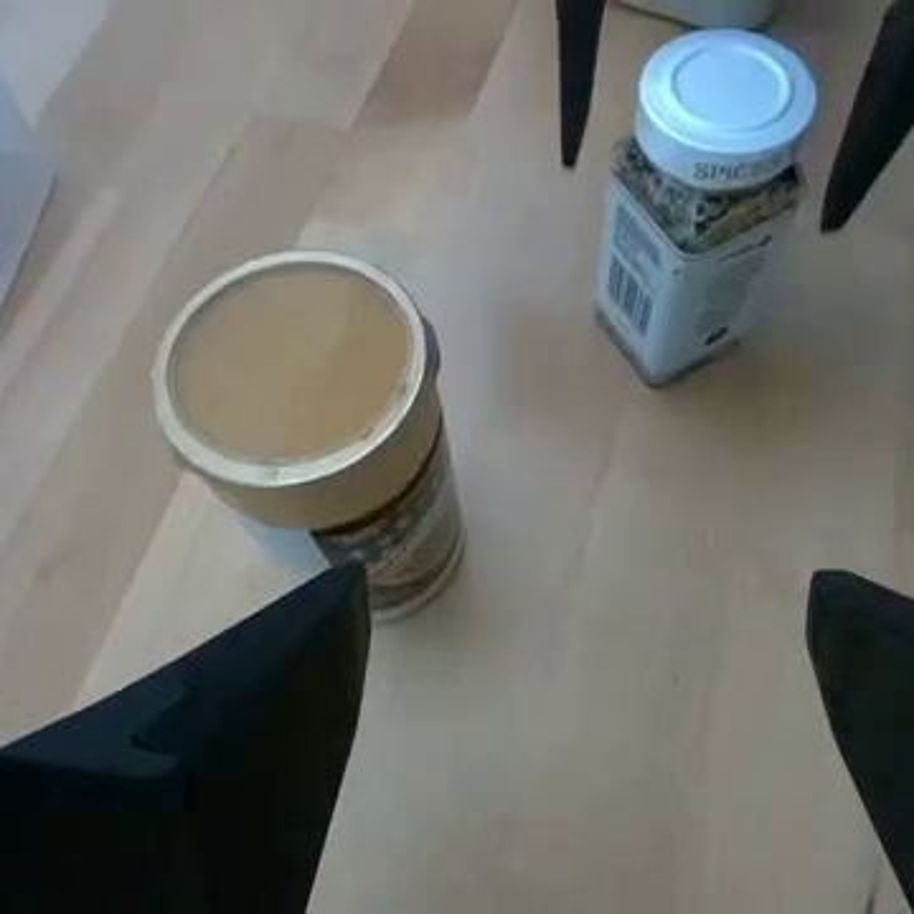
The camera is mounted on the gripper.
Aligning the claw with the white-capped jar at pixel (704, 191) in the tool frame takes 4.3 cm to the right and 5.0 cm up.
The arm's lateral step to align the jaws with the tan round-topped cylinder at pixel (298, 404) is 5.1 cm to the left.
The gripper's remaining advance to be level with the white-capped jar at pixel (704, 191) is 12.6 cm.
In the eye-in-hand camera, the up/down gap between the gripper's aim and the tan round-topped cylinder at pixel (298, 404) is 0.9 cm up.
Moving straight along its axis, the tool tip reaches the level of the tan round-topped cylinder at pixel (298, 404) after 6.8 cm.
